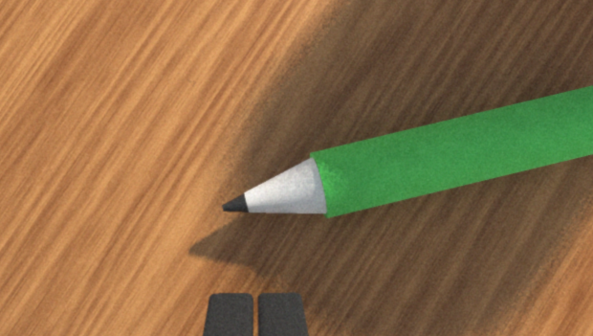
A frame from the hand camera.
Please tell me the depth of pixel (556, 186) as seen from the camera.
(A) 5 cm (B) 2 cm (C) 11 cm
(C)
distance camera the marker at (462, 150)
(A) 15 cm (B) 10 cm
(B)
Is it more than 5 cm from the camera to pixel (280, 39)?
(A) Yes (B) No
(A)
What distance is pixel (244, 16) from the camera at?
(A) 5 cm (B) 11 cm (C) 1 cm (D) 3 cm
(B)
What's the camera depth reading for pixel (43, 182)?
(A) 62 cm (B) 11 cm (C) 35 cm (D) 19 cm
(B)
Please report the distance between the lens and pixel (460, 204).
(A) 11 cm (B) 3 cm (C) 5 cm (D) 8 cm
(A)
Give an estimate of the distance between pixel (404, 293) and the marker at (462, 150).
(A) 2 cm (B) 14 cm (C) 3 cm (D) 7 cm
(C)
